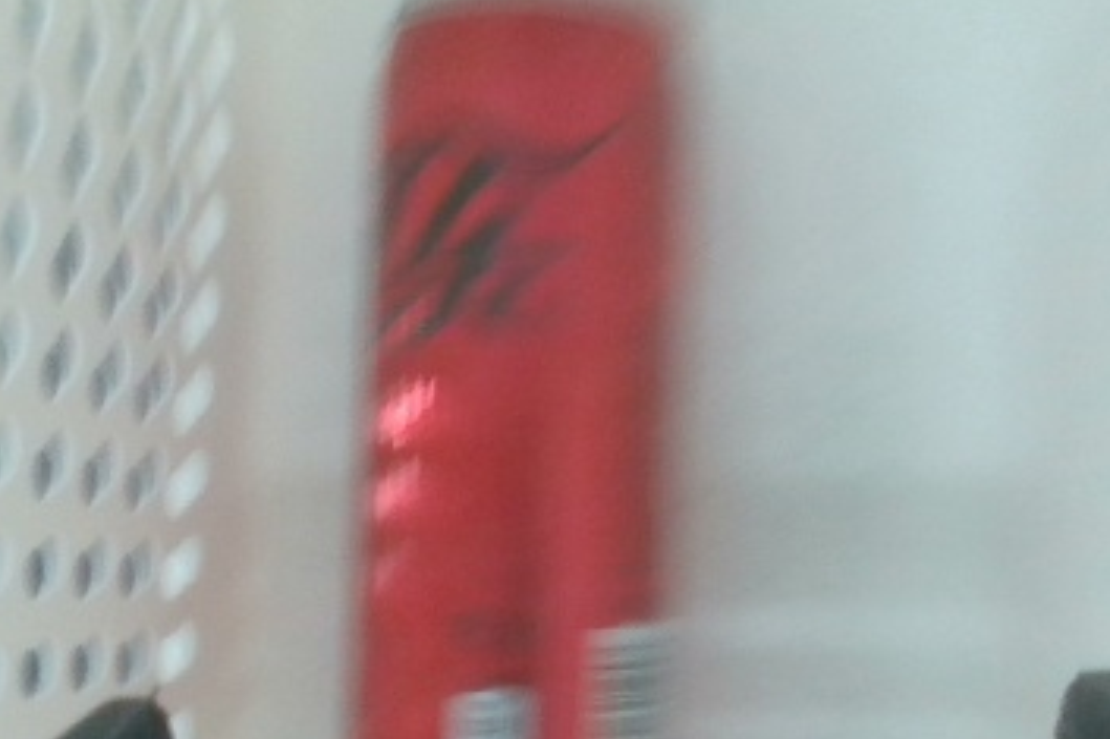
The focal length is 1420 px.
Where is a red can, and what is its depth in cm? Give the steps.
Pixel: (514, 429)
Endpoints: (370, 429), (659, 440)
Apparent size = sqrt((659 - 370)^2 + (440 - 429)^2) = 289 px
Actual size ≈ 4.4 cm
Distance from the camera = focal length * actual size / apparent size = 1420 * 4.4 / 289 = 21.6 cm
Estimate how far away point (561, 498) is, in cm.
20.8
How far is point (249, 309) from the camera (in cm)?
27.4
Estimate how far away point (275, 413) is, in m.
0.28
